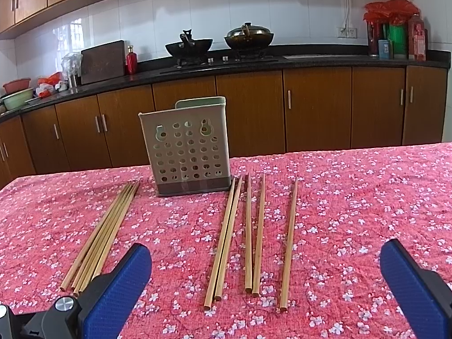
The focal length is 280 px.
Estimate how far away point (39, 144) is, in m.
1.483
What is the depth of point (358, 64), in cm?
148.0
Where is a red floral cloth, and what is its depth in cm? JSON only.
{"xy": [423, 214], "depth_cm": 33.7}
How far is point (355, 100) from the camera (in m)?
1.565
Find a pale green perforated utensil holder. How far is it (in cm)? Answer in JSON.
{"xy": [189, 153], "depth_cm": 40.8}
